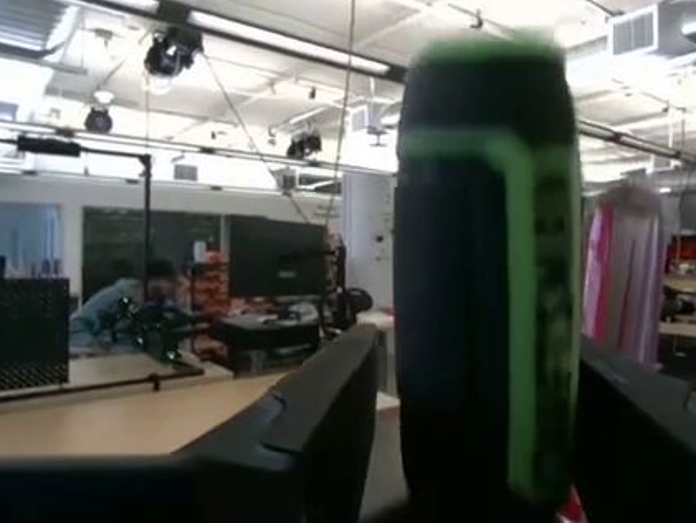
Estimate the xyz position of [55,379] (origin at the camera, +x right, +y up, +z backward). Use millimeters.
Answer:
(-1108, -451, -2191)

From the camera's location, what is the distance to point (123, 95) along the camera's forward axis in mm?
4911

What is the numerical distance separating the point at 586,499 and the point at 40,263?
4858mm

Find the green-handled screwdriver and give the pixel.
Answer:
[483,263]

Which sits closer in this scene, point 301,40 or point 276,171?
point 301,40

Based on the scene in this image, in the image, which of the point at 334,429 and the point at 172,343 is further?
the point at 172,343

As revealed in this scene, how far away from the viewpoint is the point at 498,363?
82 millimetres

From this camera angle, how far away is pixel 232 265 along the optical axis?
9.505ft

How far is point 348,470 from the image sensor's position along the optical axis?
0.256 ft

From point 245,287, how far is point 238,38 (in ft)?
4.081

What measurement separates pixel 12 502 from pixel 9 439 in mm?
1974

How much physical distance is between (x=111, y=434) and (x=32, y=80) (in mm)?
3468

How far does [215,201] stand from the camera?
5274 millimetres

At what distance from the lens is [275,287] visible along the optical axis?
9.865 ft

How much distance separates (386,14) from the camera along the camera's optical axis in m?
3.563

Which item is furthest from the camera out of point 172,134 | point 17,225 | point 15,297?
point 172,134

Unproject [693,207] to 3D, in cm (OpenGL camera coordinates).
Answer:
(336.5, 52.4, -482.9)

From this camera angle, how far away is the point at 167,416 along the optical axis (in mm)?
1908
